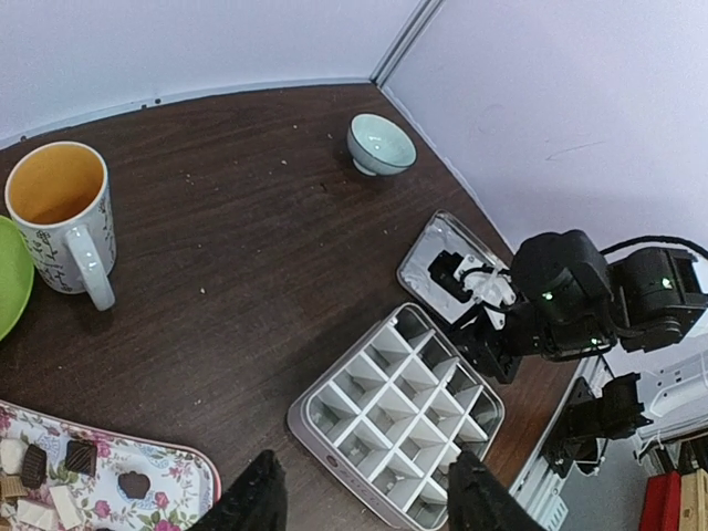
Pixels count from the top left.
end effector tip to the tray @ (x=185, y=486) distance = 25.7 cm
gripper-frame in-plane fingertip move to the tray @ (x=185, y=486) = 15.4 cm left, 18.2 cm down
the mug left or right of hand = left
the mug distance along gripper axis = 19.4 cm
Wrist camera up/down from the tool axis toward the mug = up
